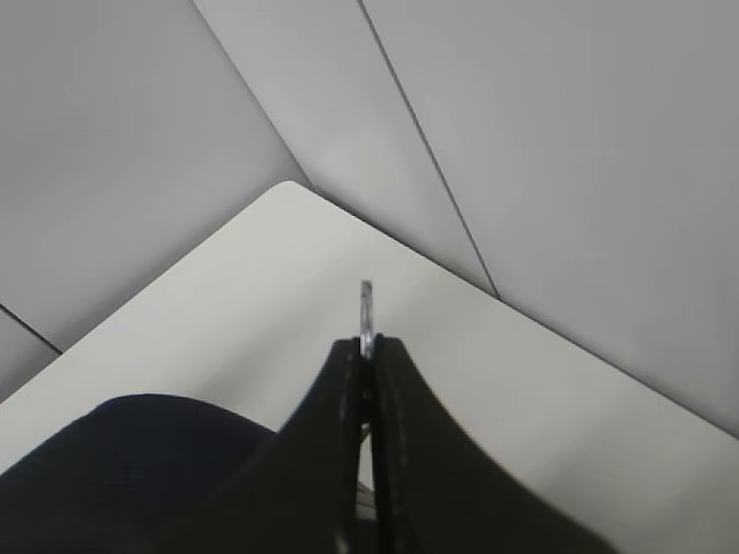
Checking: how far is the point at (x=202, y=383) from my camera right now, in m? It's about 0.529 metres away.
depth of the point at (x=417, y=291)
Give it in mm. That's 468 millimetres.
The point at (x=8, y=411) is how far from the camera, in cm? Roughly 68.0 centimetres from the viewpoint.
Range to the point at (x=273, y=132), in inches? About 29.3 inches from the camera.
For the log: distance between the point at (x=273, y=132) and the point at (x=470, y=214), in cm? Estimated: 44.1 centimetres.
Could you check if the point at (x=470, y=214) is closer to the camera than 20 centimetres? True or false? False.
